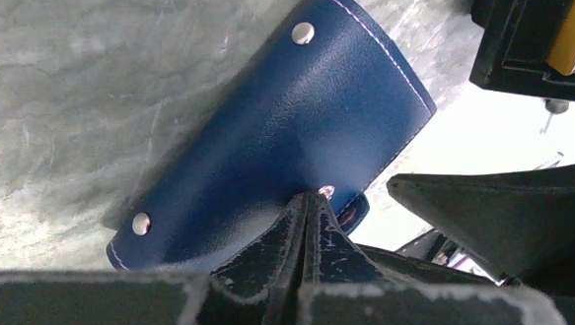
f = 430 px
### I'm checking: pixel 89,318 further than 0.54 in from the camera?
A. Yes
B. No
A

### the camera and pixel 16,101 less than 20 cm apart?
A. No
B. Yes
B

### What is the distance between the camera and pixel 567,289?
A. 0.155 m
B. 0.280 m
A

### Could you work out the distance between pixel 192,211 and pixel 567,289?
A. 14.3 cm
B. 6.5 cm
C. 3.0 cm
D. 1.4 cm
A

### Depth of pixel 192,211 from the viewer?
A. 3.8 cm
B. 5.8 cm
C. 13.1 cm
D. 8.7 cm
C

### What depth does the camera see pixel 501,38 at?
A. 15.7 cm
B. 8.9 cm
A

